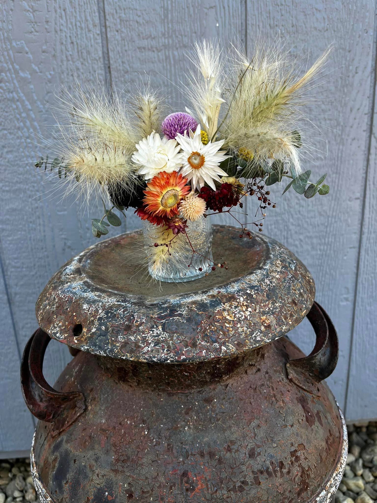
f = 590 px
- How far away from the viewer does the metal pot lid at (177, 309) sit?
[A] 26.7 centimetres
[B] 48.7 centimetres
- B
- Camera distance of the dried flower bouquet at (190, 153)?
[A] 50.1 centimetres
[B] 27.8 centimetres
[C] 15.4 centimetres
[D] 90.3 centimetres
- A
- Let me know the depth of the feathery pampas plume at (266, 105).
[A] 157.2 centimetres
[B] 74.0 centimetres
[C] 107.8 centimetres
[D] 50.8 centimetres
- D
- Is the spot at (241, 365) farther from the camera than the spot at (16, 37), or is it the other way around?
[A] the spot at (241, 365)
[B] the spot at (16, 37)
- B
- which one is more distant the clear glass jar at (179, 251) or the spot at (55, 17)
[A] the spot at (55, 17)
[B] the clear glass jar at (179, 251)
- A
